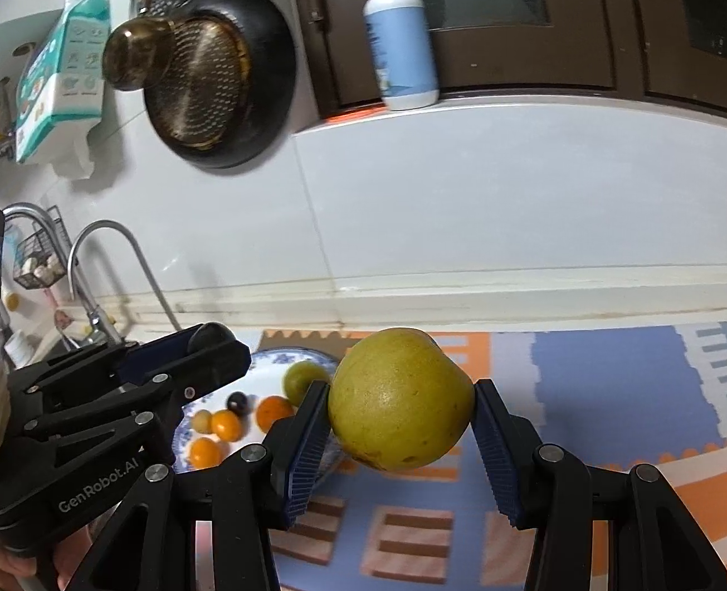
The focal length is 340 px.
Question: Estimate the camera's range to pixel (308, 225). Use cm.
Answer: 40.6 cm from the camera.

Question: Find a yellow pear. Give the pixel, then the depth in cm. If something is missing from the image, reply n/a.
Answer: (399, 399), 9.9 cm

